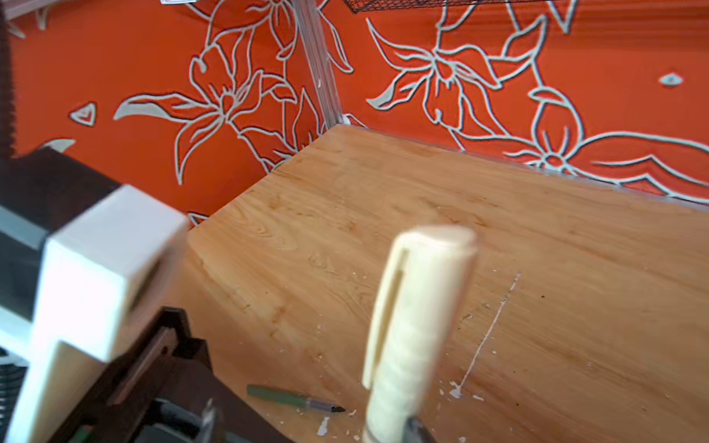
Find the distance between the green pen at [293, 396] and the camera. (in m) ~0.436 m
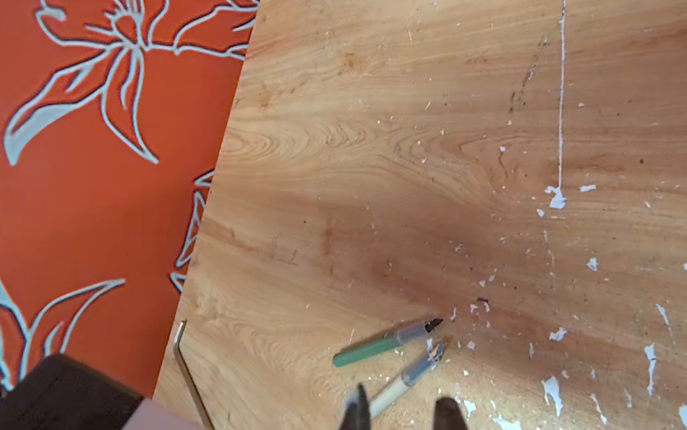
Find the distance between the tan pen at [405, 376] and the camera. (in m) ~0.363 m
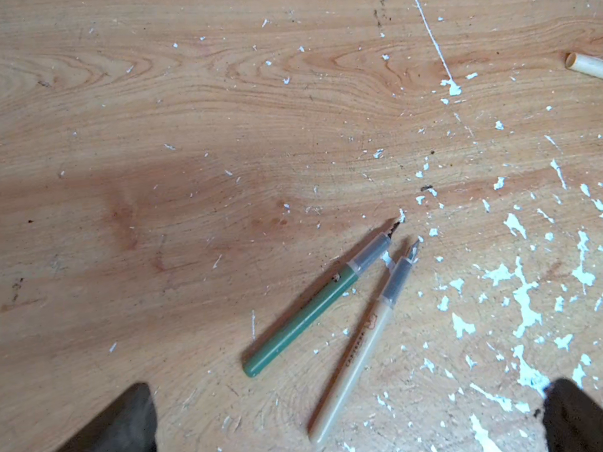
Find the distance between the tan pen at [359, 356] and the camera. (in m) ~0.239 m
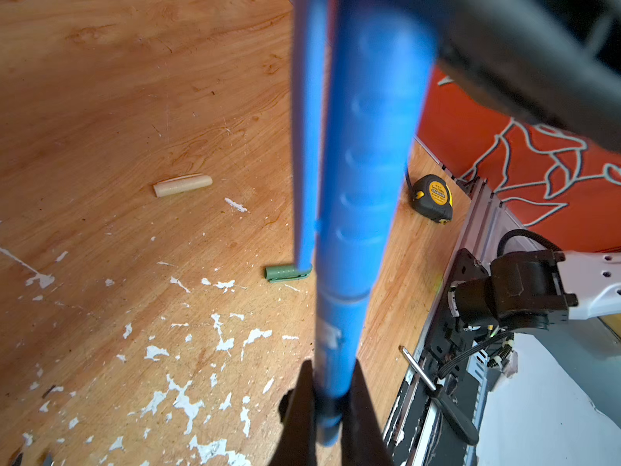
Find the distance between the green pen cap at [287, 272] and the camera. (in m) ~0.309 m
